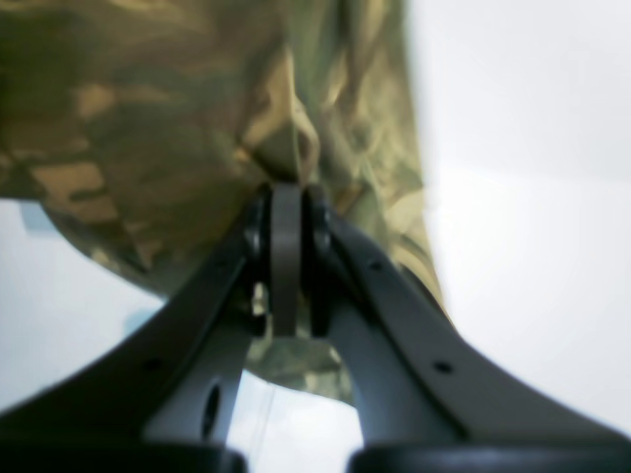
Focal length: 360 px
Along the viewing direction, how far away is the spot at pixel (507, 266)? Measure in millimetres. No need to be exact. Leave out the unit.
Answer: 320
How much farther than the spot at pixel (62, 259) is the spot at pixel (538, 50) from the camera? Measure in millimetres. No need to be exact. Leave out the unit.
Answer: 90
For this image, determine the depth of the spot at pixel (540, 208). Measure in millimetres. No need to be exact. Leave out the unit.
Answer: 325
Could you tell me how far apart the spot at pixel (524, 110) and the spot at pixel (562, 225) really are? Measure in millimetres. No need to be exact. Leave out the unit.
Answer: 109
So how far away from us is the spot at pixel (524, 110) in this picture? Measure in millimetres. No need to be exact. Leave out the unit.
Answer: 309
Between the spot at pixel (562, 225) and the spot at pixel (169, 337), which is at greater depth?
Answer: spot at pixel (562, 225)
